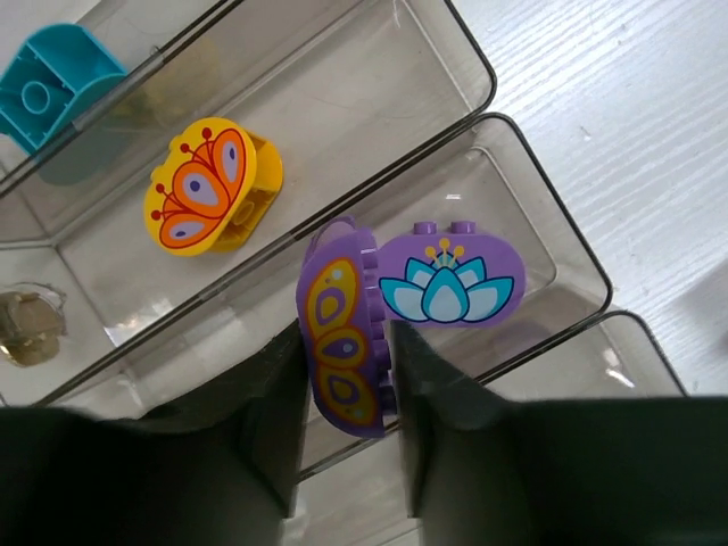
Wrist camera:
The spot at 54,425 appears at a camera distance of 3.6 cm.
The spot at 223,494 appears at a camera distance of 6.7 cm.
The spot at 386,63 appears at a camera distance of 20.2 cm.
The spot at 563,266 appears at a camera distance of 20.4 cm.
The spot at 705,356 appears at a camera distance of 20.0 cm.
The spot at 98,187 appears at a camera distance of 22.9 cm.
